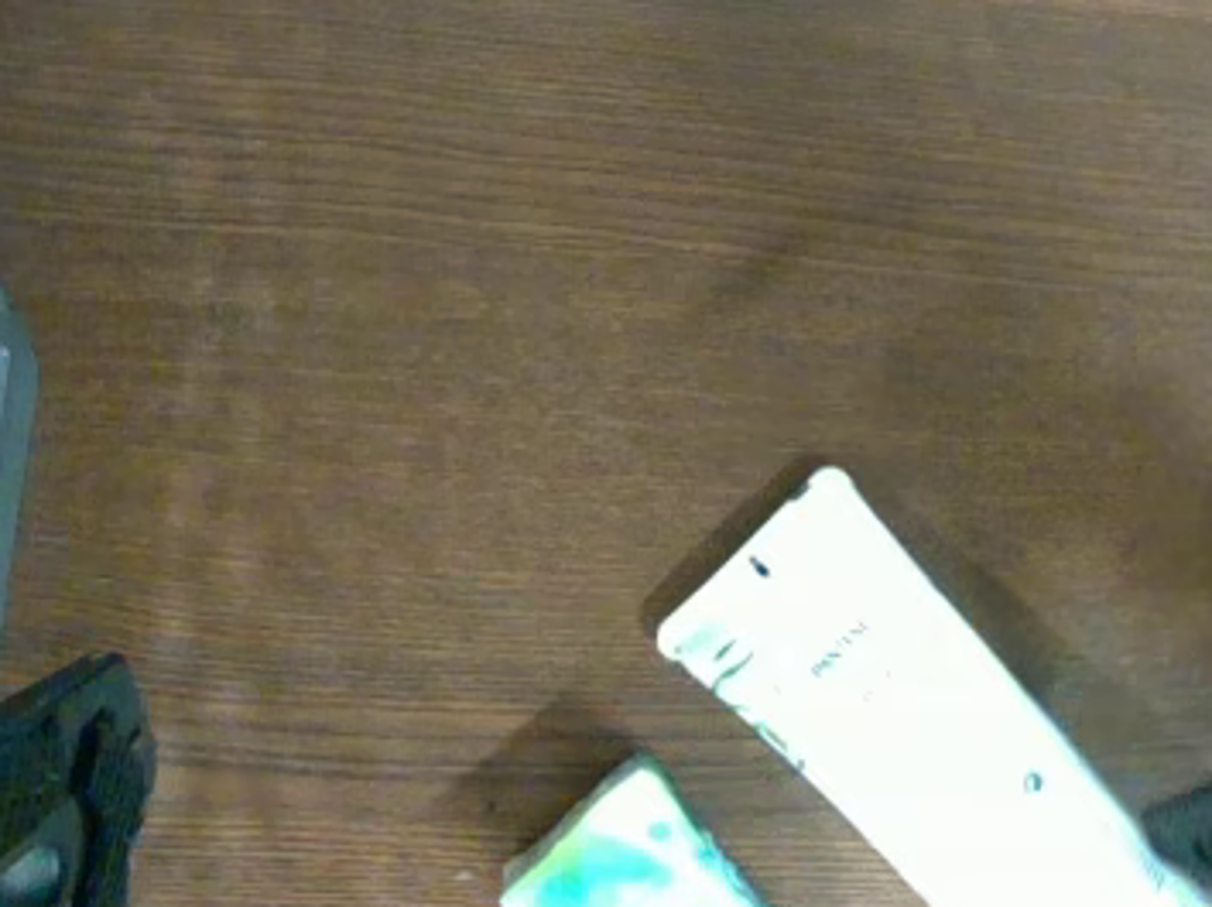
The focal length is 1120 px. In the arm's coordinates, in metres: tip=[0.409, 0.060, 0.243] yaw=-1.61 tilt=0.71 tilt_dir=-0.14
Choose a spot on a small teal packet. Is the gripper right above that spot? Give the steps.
Small teal packet: at (624, 874)
Spot straight below the gripper: (633, 633)
Error right in the picture ~ -0.002 m
Error up in the picture ~ -0.063 m
Picture right, in the arm's axes = (cos(yaw), sin(yaw)) = (cos(-1.61), sin(-1.61)) = (-0.039, -0.999)
Picture up, in the arm's axes = (-sin(yaw), cos(yaw)) = (0.999, -0.039)
Move = error right * picture right + error up * picture up = -0.002 * (-0.039, -0.999) + (-0.063) * (0.999, -0.039) = (-0.063, 0.004) m
Target = tip + move = (0.409, 0.060) + (-0.063, 0.004) = (0.346, 0.064) m
Length of the move = sqrt((-0.063)**2 + 0.004**2) = 0.063 m
Lined up (within 0.02 m)? 0.063 >= 0.02, so no
